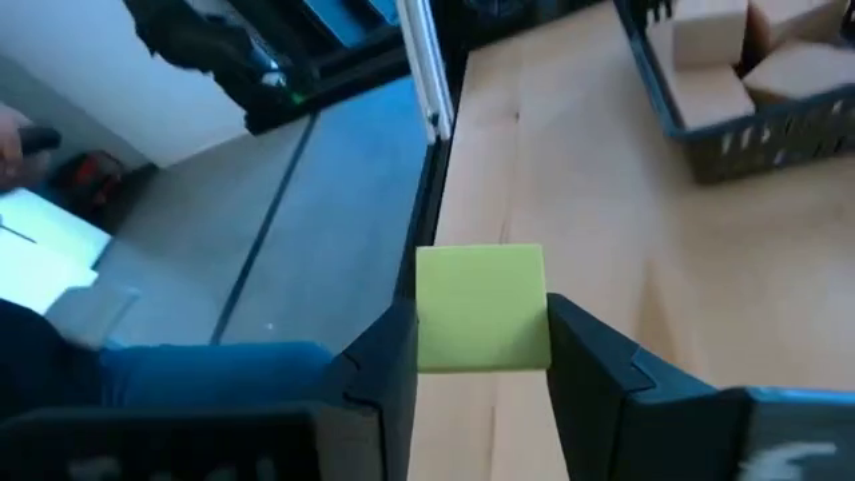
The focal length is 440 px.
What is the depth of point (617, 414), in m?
0.063
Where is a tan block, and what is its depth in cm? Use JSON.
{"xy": [708, 20], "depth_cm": 21.1}
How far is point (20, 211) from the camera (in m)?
2.530
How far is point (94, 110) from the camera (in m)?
2.762
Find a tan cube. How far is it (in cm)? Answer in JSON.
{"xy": [806, 68], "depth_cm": 20.0}
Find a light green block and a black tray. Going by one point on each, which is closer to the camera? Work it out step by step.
Light green block: at (478, 281), depth: about 10.2 cm
Black tray: at (799, 132), depth: about 17.2 cm
Depths: 10.2 < 17.2
Closer to the camera: light green block
